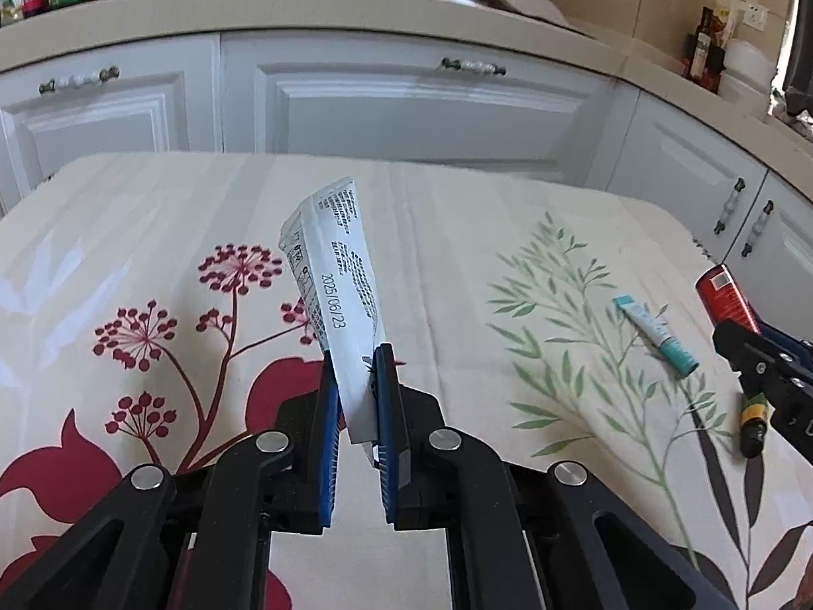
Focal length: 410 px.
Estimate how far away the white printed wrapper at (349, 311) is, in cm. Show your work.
Physical size ~ 2.1 cm
Edges: (310, 320), (379, 305)
Size in pixels = sqrt((379 - 310)**2 + (320 - 305)**2) = 71 px
Depth = focal length * physical size / size in pixels = 410 * 2.1 / 71 = 12.1 cm
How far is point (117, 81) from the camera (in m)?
0.430
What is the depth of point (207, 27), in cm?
43.0
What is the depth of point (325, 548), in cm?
13.3
